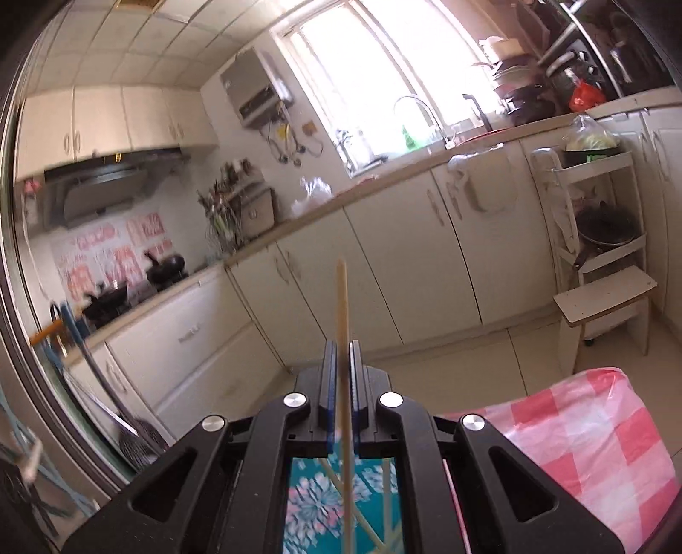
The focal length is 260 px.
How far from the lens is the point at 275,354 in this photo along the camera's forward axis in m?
1.47

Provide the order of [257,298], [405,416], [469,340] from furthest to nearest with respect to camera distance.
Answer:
[257,298] > [469,340] > [405,416]

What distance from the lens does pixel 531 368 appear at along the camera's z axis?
719mm

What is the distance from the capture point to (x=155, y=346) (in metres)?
0.87

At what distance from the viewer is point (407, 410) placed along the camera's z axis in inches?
2.88

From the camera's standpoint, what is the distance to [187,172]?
5.673 feet

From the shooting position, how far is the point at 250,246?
123.5 centimetres

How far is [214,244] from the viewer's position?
1.80m

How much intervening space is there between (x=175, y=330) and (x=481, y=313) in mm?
1319

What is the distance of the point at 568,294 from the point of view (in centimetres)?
58.5

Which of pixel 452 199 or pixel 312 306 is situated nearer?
pixel 452 199

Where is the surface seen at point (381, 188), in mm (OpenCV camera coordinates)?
(145, -363, 930)

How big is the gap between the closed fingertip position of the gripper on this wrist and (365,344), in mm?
1155

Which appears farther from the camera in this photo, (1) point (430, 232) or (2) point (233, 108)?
(2) point (233, 108)

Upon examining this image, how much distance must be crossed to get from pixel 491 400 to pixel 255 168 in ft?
6.11

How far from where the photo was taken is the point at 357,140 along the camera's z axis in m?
1.43

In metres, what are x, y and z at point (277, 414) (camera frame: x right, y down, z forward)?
(-0.020, 0.039, 0.072)

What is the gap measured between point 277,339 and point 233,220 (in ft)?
2.92

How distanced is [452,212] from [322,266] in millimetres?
591

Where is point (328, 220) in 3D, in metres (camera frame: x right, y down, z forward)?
(-0.057, -0.268, 1.052)

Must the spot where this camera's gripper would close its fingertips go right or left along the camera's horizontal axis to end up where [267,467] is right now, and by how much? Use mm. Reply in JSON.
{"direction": "left", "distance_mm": 19}

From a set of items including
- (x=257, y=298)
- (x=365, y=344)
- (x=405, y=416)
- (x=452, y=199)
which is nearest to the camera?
(x=405, y=416)

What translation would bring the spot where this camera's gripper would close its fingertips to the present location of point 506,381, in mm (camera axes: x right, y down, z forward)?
(572, 299, 614)

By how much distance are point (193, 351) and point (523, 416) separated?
1210mm

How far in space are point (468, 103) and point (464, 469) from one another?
1671mm

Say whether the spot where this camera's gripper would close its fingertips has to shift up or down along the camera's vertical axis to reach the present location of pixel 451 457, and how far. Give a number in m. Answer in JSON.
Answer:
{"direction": "down", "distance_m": 0.018}

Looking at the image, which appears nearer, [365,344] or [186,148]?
[365,344]
